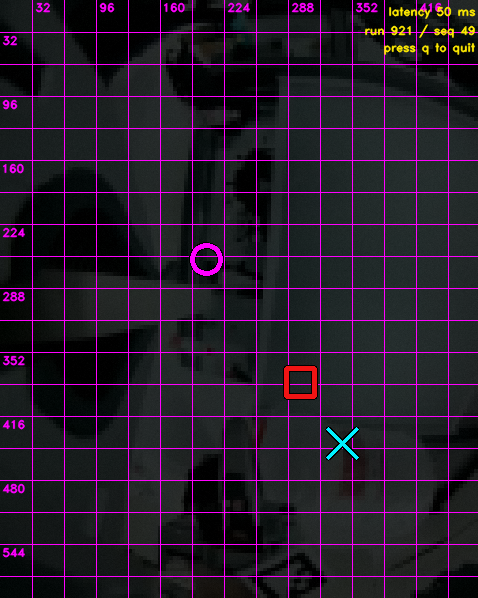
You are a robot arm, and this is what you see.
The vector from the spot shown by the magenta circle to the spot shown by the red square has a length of 785 mm.
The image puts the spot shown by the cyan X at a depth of 343 mm.
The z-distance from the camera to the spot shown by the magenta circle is 1022 mm.
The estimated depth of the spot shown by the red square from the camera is 867 mm.
